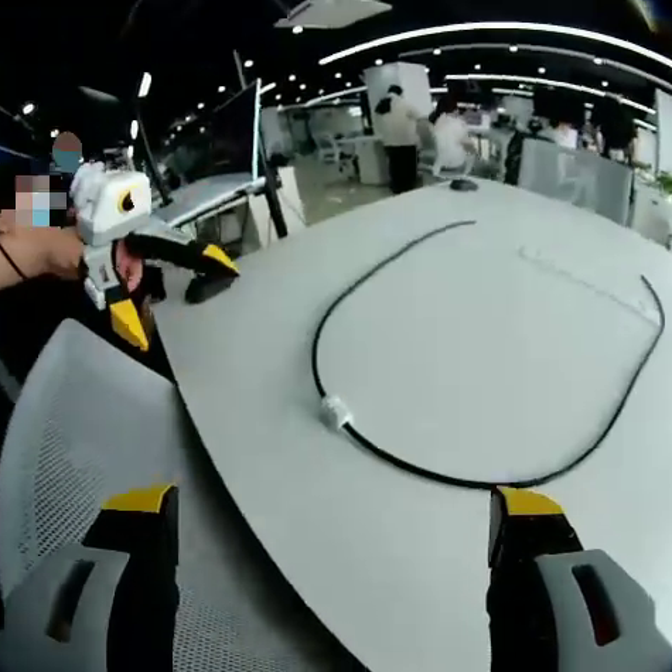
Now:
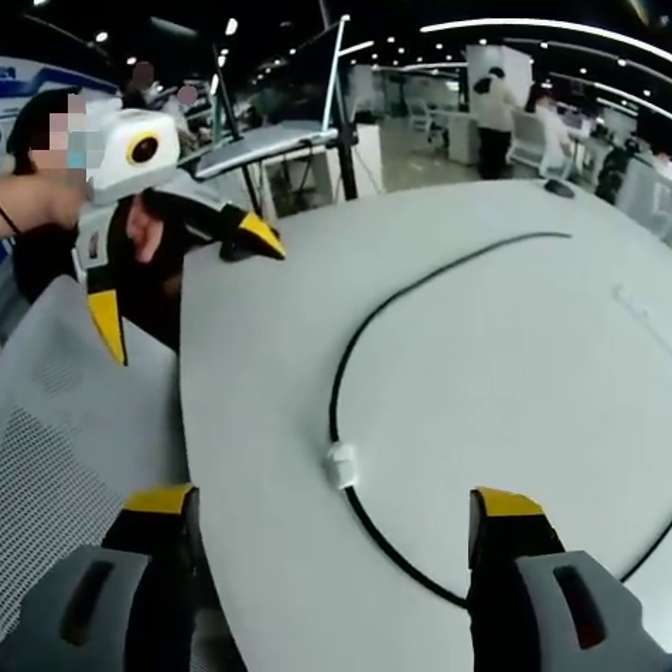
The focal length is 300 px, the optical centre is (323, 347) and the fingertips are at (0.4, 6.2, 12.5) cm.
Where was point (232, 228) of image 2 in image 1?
[198, 255]
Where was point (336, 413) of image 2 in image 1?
[319, 378]
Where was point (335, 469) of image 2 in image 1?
[331, 415]
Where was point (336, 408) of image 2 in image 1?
[318, 375]
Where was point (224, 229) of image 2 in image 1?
[191, 258]
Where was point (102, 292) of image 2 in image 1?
[122, 301]
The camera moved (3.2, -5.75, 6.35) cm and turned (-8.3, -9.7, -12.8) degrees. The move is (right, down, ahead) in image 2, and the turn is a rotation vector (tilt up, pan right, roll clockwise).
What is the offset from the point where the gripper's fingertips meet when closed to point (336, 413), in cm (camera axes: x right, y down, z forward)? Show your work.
In image 1: (319, 378)
Lens distortion: small
Corrected for the turn = (319, 378) rotated by (8.3, 9.7, 12.8) degrees = (368, 339)
Disparity in y = 339 - 413 = -74 px
Pixels from centre = 339 - 347 = -8 px
Depth = (focal length · move down - pixels from centre · move ahead) / disparity = (300 · (-5.75) - (-8) · 6.35) / (-74) = (-1725 - (-50.8)) / (-74) = -1674.2 / (-74) = 22.6 cm
Right of the camera = (x - centre x) · depth / focal length = (336 - 323) · 22.6 / 300 = 1.0 cm
Down from the camera = (y - centre y) · depth / focal length = (413 - 347) · 22.6 / 300 = 5.0 cm
Offset = (right, down, depth) - fingertips = (1.0, 5.0, 22.6) - (0.4, 6.2, 12.5) = (0.6, -1.2, 10.1) cm
Between the fingers? no
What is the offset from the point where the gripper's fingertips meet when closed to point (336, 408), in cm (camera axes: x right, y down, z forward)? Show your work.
In image 1: (318, 375)
Lens distortion: small
Corrected for the turn = (318, 375) rotated by (8.3, 9.7, 12.8) degrees = (367, 336)
Disparity in y = 336 - 408 = -72 px
Pixels from centre = 336 - 347 = -11 px
Depth = (focal length · move down - pixels from centre · move ahead) / disparity = (300 · (-5.75) - (-11) · 6.35) / (-72) = (-1725 - (-69.85)) / (-72) = -1655.15 / (-72) = 23.0 cm
Right of the camera = (x - centre x) · depth / focal length = (336 - 323) · 23.0 / 300 = 1.0 cm
Down from the camera = (y - centre y) · depth / focal length = (408 - 347) · 23.0 / 300 = 4.7 cm
Offset = (right, down, depth) - fingertips = (1.0, 4.7, 23.0) - (0.4, 6.2, 12.5) = (0.6, -1.5, 10.5) cm
Between the fingers? no
